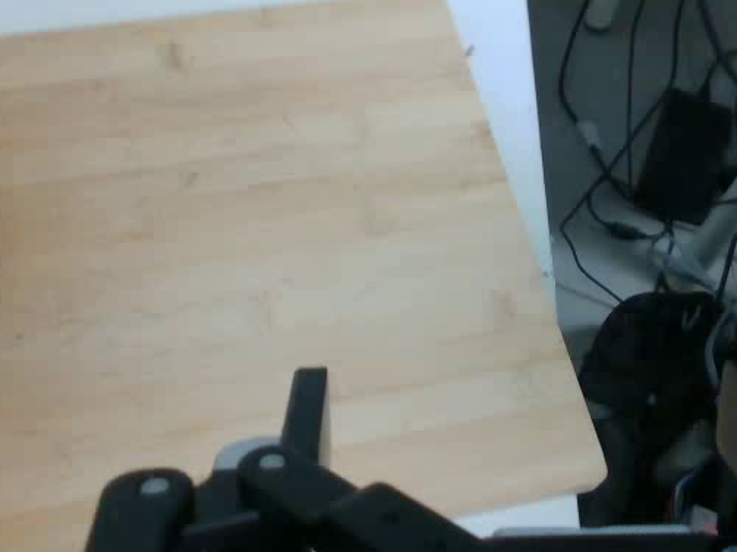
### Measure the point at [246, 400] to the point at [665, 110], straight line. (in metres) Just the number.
1.431

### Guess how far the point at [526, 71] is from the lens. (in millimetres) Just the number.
604

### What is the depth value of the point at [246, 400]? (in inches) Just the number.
18.5

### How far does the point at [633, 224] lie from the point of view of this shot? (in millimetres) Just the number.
1607

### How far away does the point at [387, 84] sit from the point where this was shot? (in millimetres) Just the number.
581

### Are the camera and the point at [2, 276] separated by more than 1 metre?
Nope.

